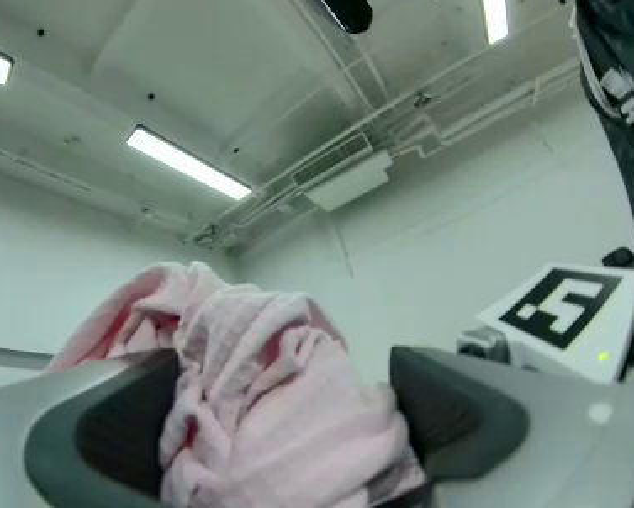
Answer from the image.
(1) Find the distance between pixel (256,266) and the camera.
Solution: 372 cm.
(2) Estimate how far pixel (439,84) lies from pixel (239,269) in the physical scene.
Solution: 364 cm.
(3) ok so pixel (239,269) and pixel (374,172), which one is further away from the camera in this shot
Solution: Pixel (239,269).
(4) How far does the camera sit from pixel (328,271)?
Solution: 315 cm.
